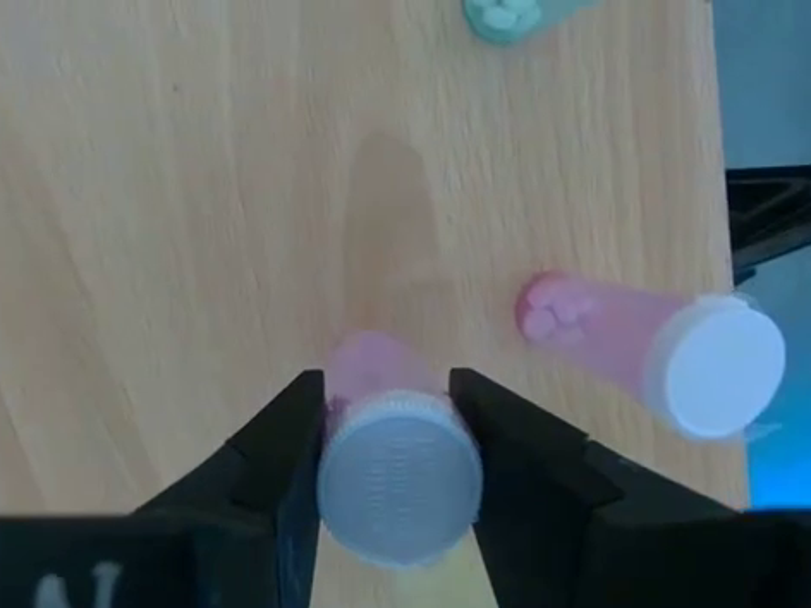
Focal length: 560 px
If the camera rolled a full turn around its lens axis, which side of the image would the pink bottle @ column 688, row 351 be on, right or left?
Right.
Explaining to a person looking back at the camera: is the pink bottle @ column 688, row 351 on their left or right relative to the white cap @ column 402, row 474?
Left.
